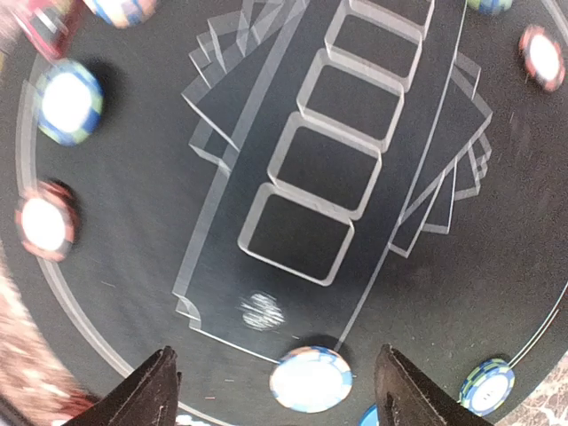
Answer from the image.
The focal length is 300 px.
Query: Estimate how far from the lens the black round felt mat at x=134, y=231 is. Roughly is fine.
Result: Approximately 15cm.
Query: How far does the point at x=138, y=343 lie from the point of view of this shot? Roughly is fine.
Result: Looks like 15cm.
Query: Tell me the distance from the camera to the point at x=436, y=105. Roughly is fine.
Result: 14cm.
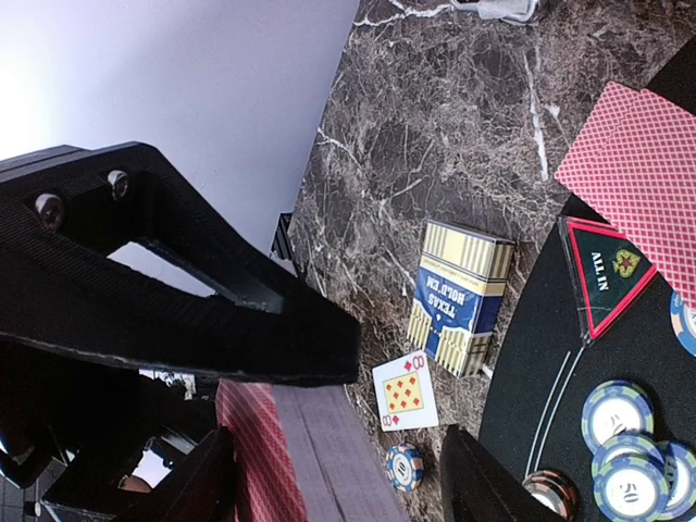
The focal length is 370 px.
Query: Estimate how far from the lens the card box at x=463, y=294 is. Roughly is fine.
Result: Approximately 22cm.
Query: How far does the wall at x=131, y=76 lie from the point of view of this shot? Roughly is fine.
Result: Looks like 42cm.
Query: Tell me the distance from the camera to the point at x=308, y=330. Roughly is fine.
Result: 7cm.
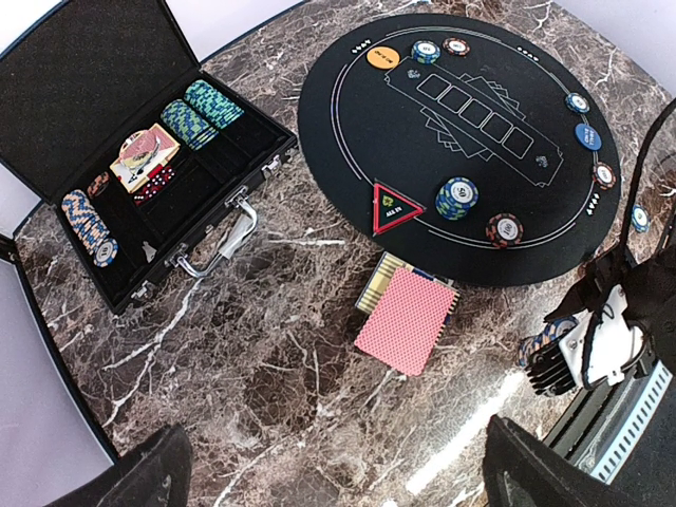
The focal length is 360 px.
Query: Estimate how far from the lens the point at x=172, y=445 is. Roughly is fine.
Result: Approximately 8cm.
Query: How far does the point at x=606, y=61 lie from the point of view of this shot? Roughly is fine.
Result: Looks like 49cm.
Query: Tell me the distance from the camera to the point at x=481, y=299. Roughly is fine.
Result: 37cm.
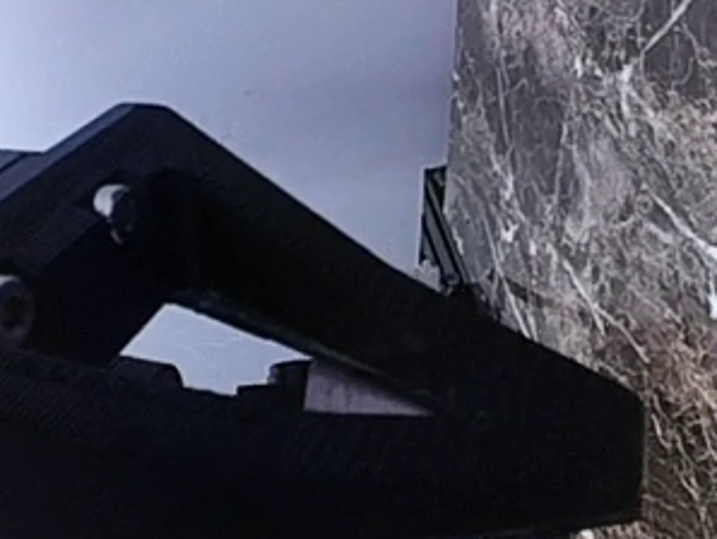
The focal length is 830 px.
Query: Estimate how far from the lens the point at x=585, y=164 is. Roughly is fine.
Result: Approximately 31cm.
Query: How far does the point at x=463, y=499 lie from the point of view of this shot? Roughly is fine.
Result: Looks like 8cm.
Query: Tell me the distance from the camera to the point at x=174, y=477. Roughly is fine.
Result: 7cm.
